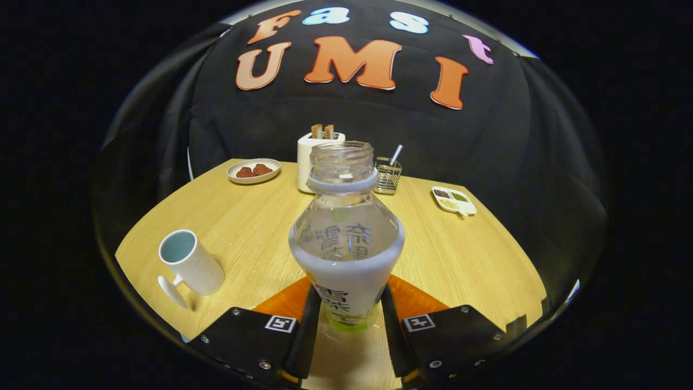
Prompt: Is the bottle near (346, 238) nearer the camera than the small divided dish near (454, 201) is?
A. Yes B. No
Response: A

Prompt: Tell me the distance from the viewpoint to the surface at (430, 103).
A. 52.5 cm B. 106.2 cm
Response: A

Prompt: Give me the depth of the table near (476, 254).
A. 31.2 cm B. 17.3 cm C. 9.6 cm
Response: A

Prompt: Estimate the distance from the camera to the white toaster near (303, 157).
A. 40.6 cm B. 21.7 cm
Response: A

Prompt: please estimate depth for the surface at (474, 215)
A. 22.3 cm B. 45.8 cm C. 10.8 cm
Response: B

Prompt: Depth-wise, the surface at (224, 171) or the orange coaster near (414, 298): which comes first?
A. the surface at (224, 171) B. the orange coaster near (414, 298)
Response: B

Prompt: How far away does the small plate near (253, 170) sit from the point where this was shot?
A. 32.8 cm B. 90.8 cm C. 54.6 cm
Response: C

